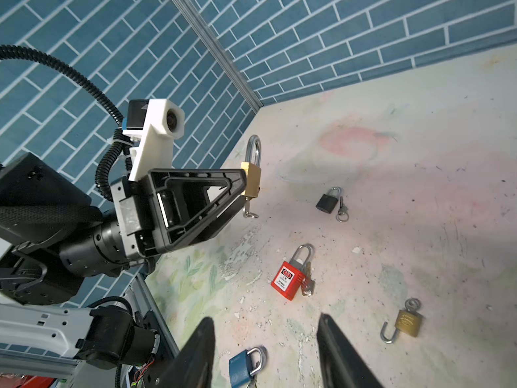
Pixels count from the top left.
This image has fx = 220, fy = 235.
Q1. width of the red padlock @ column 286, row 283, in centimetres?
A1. 4.0 cm.

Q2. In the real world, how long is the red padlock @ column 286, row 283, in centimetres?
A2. 9.2 cm.

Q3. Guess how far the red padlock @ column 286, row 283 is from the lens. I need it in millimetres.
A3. 356 mm.

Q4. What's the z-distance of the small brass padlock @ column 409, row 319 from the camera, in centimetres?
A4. 24.9 cm.

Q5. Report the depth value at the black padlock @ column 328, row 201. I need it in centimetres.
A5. 40.7 cm.

